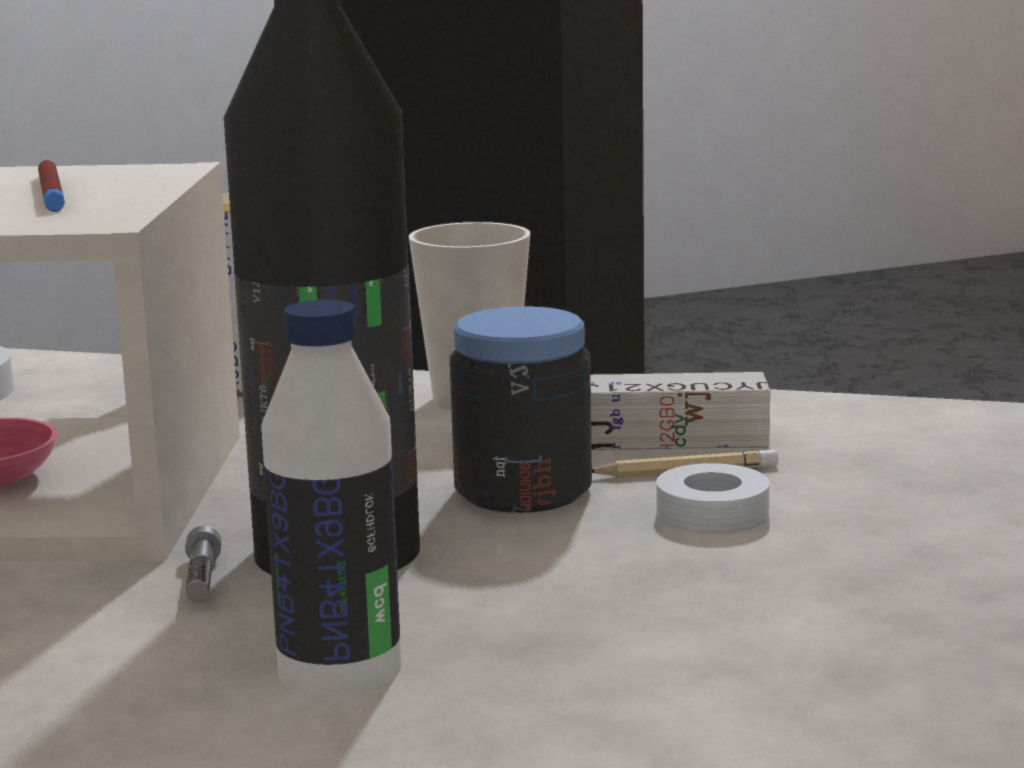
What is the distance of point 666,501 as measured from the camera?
989mm

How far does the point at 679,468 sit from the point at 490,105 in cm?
151.8

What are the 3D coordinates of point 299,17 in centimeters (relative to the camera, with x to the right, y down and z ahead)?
(-10.2, -17.5, 87.1)

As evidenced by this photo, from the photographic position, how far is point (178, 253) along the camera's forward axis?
0.999 metres

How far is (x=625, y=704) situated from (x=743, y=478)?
247 mm

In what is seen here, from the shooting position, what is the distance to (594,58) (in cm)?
261.4

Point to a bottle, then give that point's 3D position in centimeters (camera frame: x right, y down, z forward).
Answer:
[330, 511], at (-7.8, 5.5, 77.8)

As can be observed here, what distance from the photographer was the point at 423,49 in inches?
97.60

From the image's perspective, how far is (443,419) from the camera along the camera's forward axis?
1.187 meters

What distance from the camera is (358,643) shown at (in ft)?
2.620

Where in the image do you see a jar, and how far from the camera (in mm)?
[521, 409], 994 mm

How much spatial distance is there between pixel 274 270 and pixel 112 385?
43.5 cm

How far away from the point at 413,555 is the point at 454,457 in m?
0.095

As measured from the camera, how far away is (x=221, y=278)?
3.649ft

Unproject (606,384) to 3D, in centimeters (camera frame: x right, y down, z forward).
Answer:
(5.8, 0.0, 112.5)

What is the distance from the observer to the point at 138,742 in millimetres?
765

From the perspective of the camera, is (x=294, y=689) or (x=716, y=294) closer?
(x=294, y=689)

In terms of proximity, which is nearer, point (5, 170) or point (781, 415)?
point (5, 170)

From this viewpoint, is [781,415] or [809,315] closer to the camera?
[781,415]
